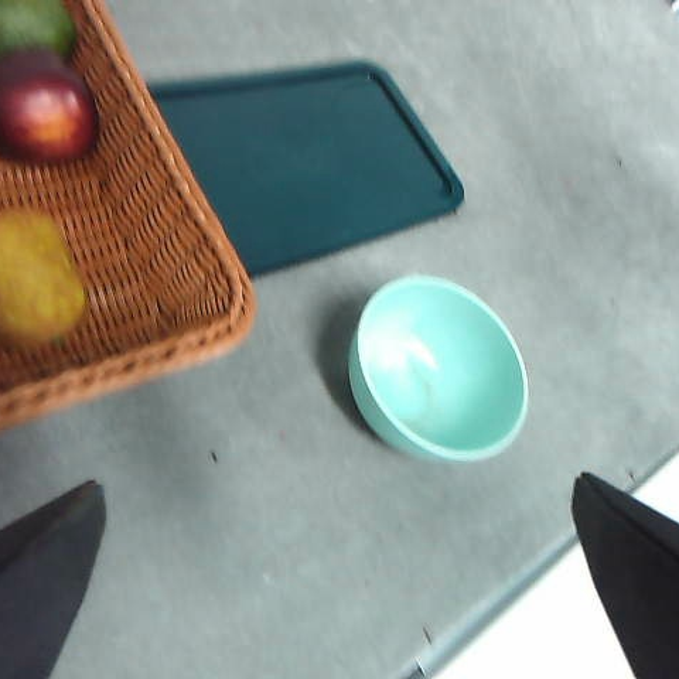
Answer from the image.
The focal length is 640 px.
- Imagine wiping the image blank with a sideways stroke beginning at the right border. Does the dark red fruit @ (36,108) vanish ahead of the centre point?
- No
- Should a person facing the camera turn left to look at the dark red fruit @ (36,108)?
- No
